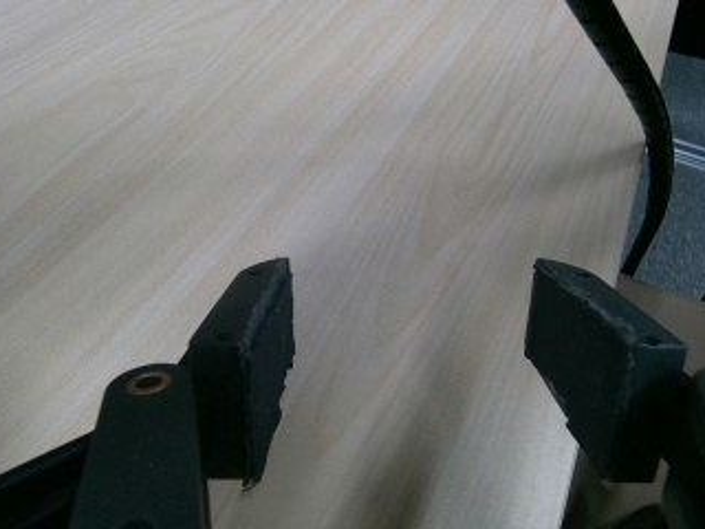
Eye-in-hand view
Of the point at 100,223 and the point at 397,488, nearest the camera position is the point at 397,488.
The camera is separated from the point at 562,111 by 23.5 centimetres.
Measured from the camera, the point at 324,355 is 15.8 centimetres away.
